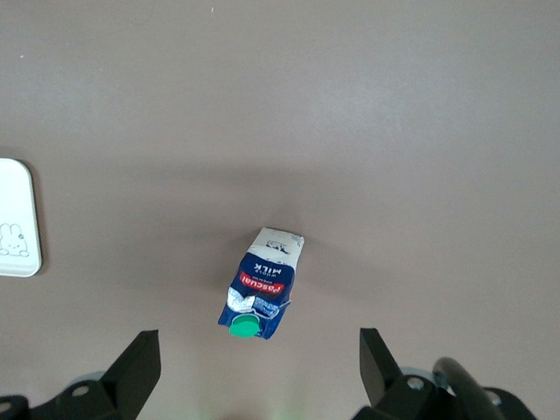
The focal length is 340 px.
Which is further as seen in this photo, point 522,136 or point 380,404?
point 522,136

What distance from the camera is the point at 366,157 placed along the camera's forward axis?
1.744ft

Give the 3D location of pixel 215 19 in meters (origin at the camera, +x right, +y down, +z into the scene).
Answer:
(-0.100, -0.290, 0.508)

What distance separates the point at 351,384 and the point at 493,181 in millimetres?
432

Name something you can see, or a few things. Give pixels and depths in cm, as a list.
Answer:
- milk [263,283]: 42.3 cm

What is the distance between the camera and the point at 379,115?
0.516 metres

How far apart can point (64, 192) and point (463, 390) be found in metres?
0.664

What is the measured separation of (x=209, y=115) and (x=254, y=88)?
8.3 cm

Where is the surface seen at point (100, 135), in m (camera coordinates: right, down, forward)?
(-0.306, -0.128, 0.566)

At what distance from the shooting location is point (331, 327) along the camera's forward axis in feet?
1.980

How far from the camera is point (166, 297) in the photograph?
2.043 ft

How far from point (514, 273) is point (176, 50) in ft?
2.130

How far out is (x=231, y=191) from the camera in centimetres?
56.6

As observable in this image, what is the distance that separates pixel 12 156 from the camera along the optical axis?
0.590 metres

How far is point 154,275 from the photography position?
2.016 feet

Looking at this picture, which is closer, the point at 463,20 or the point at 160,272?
the point at 463,20

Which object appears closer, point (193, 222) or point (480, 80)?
point (480, 80)

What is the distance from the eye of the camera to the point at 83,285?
2.082 feet
